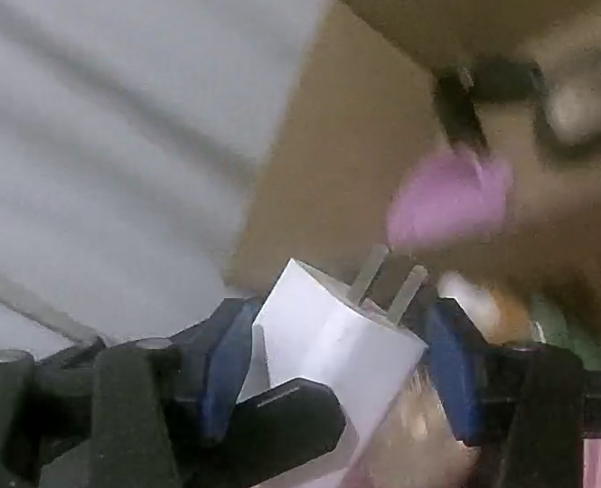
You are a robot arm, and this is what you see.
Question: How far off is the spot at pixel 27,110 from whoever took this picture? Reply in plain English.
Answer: The depth is 114.3 centimeters.

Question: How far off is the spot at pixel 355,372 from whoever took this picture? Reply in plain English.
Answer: The depth is 13.6 centimeters.

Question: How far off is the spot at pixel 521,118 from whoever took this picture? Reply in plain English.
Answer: The depth is 37.8 centimeters.

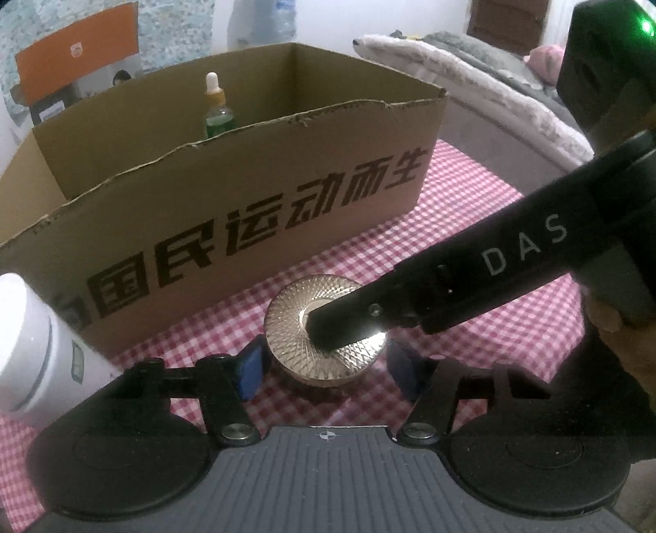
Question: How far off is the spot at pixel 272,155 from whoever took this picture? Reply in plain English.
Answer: The depth is 13.0 centimeters.

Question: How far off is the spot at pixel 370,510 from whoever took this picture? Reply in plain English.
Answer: The depth is 4.0 centimeters.

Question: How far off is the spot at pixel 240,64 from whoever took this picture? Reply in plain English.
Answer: The depth is 25.4 centimeters.

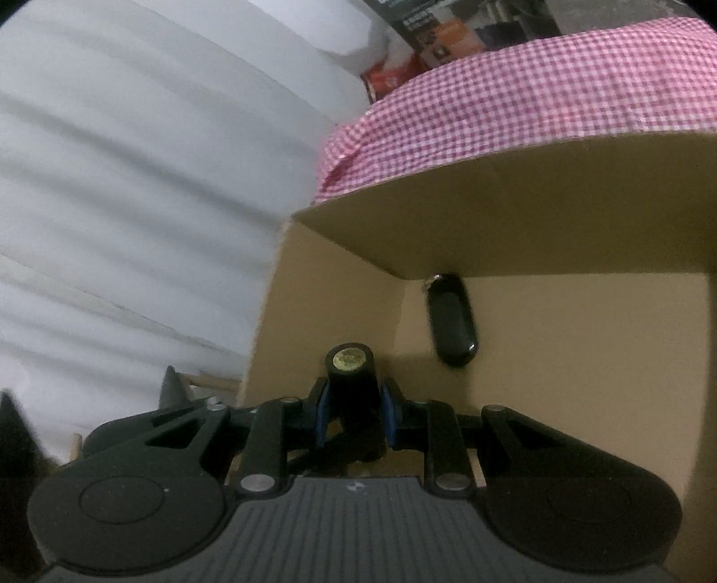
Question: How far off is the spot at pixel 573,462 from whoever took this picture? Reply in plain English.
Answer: The depth is 5.5 centimeters.

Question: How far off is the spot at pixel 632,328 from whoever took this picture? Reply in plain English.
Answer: The depth is 13.2 centimeters.

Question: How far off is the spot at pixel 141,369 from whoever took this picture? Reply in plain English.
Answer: The depth is 84.6 centimeters.

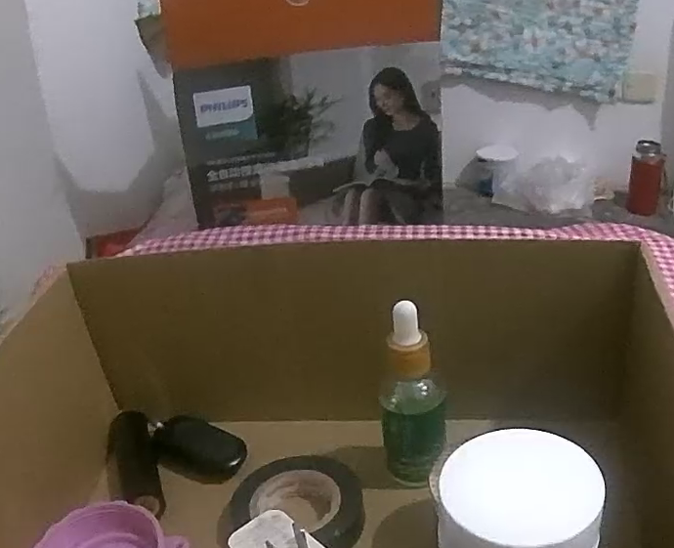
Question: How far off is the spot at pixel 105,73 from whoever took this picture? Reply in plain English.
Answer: The depth is 154.1 centimeters.

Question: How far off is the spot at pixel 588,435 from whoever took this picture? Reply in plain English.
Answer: The depth is 35.6 centimeters.

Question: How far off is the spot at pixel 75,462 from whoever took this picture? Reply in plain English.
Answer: The depth is 35.8 centimeters.

